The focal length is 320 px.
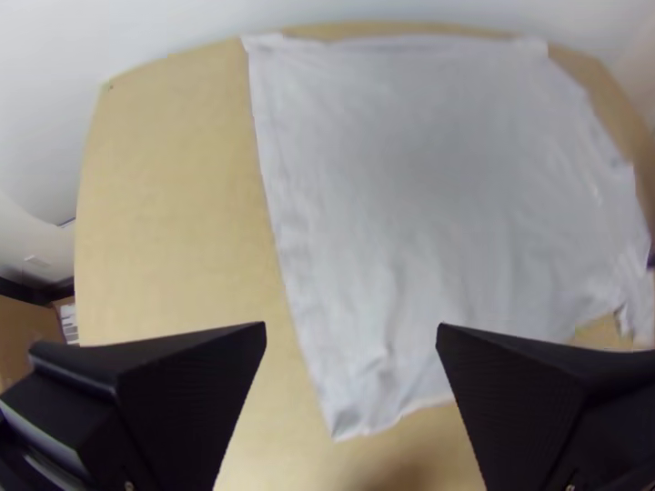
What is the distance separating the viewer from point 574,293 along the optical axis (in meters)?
0.303

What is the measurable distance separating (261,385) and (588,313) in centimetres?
39.8

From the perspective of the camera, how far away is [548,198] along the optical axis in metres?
0.344

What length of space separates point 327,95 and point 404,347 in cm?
31.2

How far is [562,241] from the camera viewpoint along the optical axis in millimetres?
325

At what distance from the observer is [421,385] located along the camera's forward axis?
0.268 m

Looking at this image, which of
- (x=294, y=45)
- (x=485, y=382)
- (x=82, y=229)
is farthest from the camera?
(x=294, y=45)

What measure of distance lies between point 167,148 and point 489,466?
40.9 cm

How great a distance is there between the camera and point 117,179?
0.323 meters

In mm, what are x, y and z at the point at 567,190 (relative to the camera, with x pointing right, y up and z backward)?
(343, 82, -352)

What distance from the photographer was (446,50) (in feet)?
1.400

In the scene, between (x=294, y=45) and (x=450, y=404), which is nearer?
(x=450, y=404)

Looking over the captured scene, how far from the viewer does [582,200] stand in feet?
1.145

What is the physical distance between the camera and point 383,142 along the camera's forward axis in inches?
13.82

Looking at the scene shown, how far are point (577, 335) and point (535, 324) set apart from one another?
0.077m

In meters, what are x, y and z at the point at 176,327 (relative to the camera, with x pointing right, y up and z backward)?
(-0.148, -0.079, -0.276)

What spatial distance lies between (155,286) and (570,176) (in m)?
0.565

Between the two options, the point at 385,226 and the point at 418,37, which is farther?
the point at 418,37

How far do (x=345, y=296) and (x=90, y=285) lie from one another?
28.9 centimetres

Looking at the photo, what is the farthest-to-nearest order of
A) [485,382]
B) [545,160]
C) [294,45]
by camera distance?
[294,45] > [545,160] > [485,382]

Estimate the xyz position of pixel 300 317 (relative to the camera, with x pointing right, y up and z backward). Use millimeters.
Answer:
(-25, -67, -286)

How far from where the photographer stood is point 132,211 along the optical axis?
311 millimetres

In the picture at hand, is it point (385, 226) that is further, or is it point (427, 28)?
point (427, 28)
